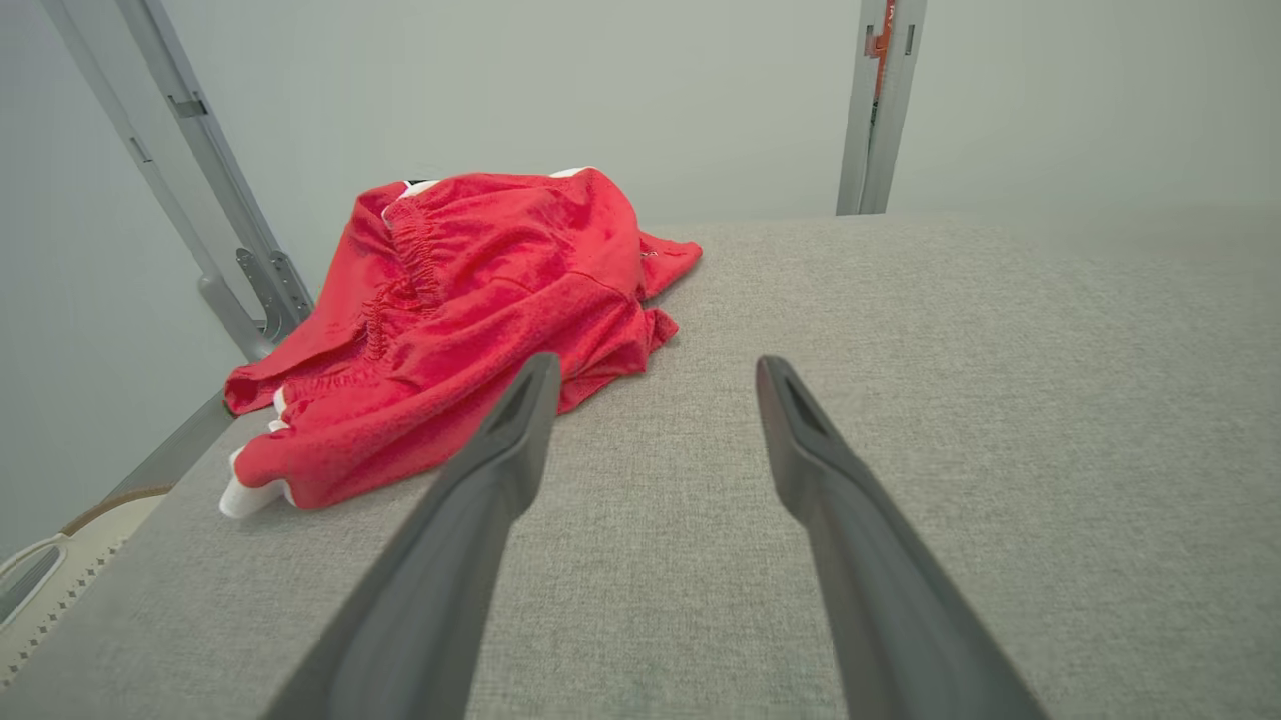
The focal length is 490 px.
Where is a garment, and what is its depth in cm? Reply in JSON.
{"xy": [469, 310], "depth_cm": 23.9}
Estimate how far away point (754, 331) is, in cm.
29.6
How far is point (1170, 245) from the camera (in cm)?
33.9
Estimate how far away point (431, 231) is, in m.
0.27
